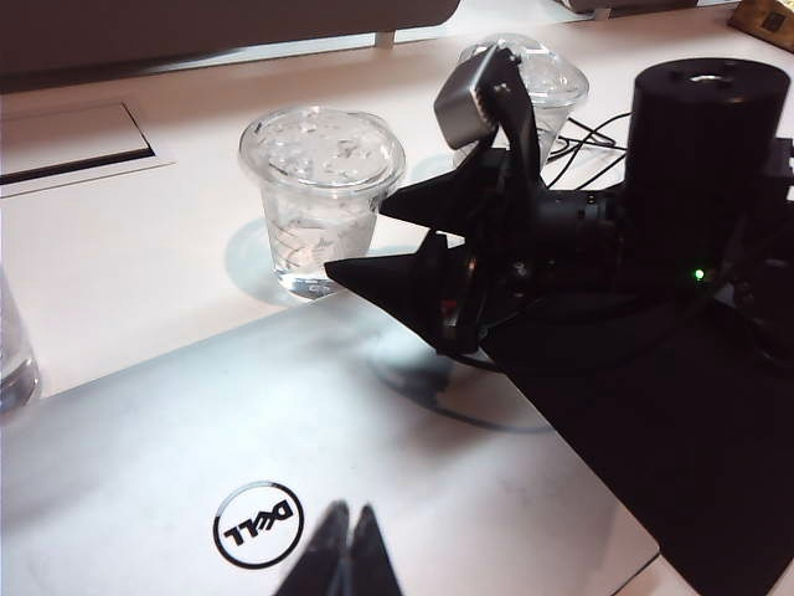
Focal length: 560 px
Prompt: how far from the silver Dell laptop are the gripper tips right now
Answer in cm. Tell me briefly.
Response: About 20.6 cm from the silver Dell laptop.

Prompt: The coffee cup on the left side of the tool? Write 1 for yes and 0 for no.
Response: 1

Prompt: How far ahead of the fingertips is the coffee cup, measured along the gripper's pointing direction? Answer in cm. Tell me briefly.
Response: Still 23.0 cm.

